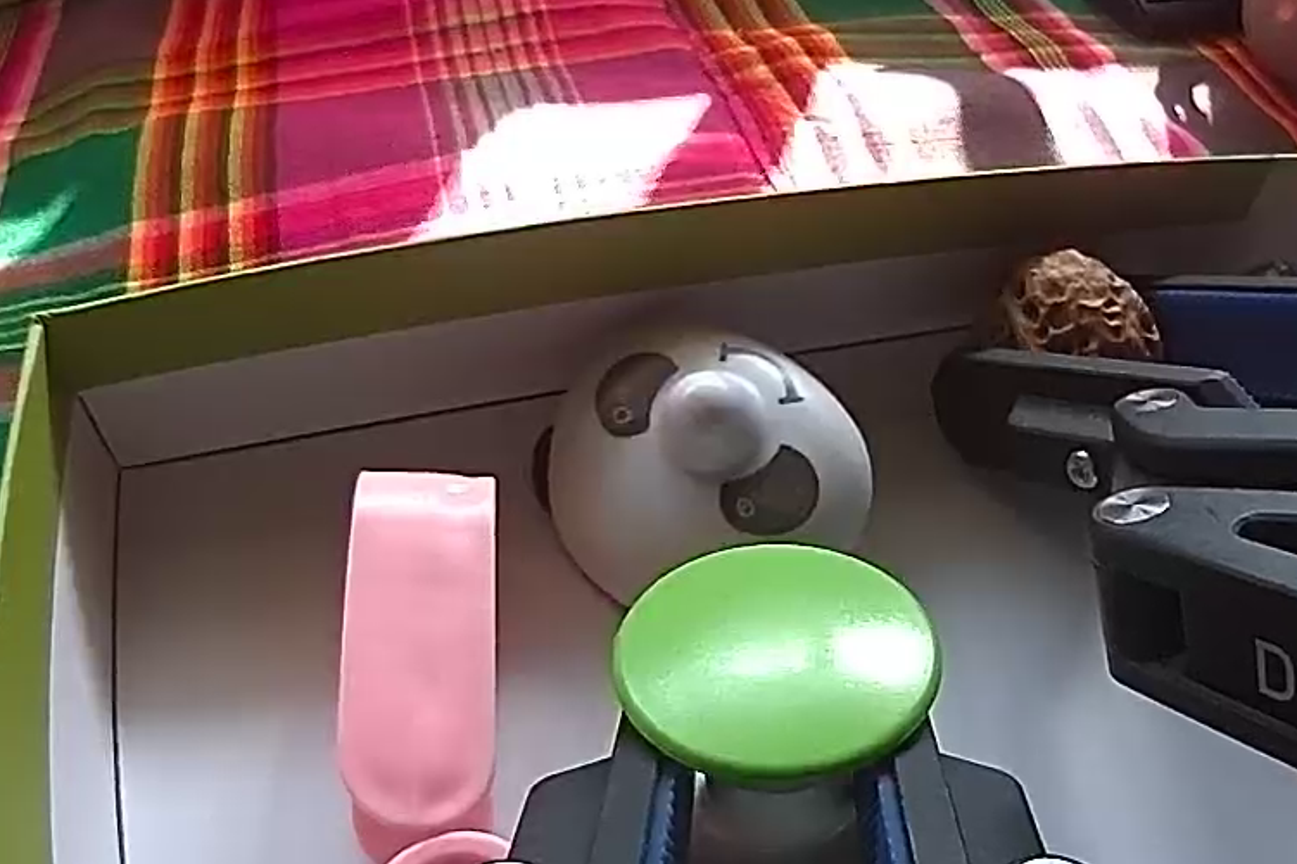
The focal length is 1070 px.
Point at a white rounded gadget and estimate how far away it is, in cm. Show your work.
Position in the image: (695, 441)
Edge pixels: (546, 489), (848, 416)
Span in pixels = √((848 - 546)² + (489 - 416)²) = 311 px
Actual span ≈ 4.2 cm
Depth = focal length · actual span / span in pixels = 1070 · 4.2 / 311 = 14.5 cm
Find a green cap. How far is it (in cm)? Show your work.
Position in the image: (762, 667)
Edge pixels: (613, 665), (940, 665)
Span in pixels = 940 - 613 = 327 px
Actual span ≈ 3.3 cm
Depth = focal length · actual span / span in pixels = 1070 · 3.3 / 327 = 10.8 cm
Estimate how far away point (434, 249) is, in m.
0.134
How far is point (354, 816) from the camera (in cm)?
11.0
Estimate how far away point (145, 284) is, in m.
0.170
